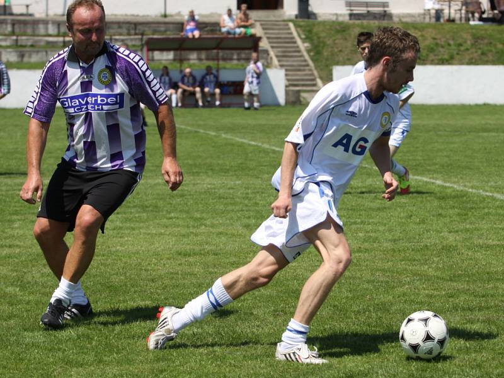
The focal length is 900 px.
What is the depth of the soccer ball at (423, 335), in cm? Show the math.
Edge pixels: (399, 335), (448, 335)
True size ≈ 27.9 cm
Apparent size = 448 - 399 = 49 px
Distance from the camera = focal length * true size / apparent size = 900 * 27.9 / 49 = 512.4 cm
